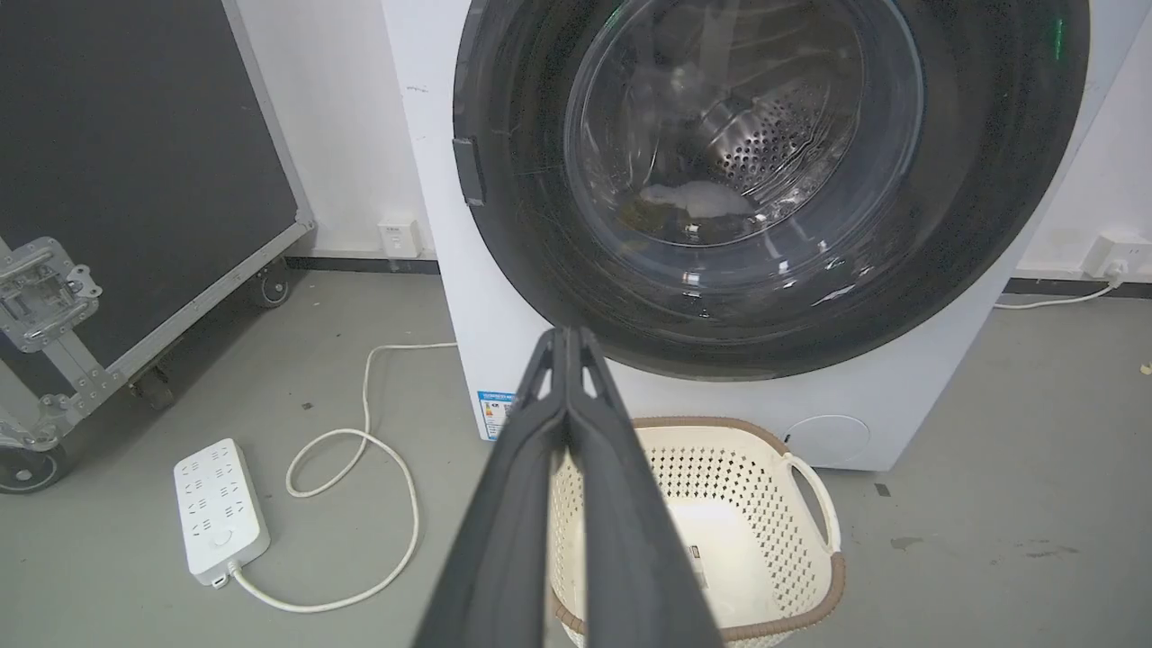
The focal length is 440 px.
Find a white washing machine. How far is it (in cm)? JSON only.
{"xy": [738, 178], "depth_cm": 44.7}
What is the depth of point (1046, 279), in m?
0.94
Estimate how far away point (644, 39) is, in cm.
37.7
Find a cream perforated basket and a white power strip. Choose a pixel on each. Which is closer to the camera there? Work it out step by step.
Cream perforated basket: pixel (766, 561), depth: about 53.8 cm
White power strip: pixel (221, 520), depth: about 61.7 cm
Comparison: 53.8 < 61.7
Closer: cream perforated basket
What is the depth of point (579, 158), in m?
0.44
